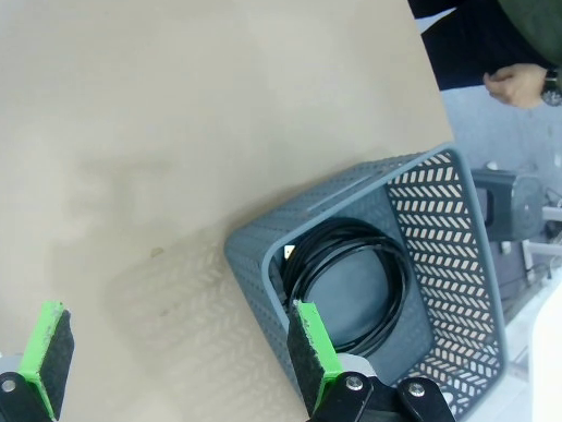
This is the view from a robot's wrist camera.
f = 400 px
[request] What's the distance to the spot at <167, 414> from the camera position? A rough figure will do.
[reply] About 37 cm.
[request] Depth of the spot at <528, 272> from the viewer? A rough figure will do.
[reply] About 150 cm.
[request] depth of the spot at <246, 315>
A rough figure will do.
[reply] About 37 cm.
[request] Distance of the spot at <369, 74> from the lens? A rough figure will do.
[reply] About 37 cm.
[request] How far is the spot at <242, 136> from where the picture was taken? A rough figure will do.
[reply] About 37 cm.
[request] what is distance of the spot at <212, 382> to the camera
A rough figure will do.
[reply] About 37 cm.
